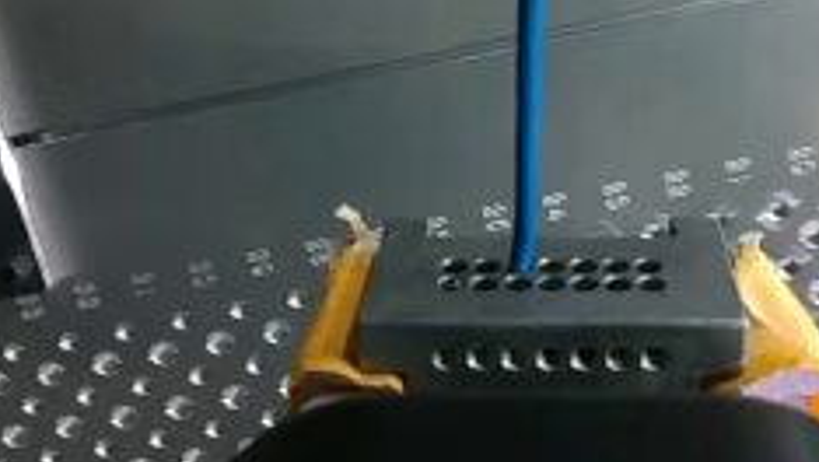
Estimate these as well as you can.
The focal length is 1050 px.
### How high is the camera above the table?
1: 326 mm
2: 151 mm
1

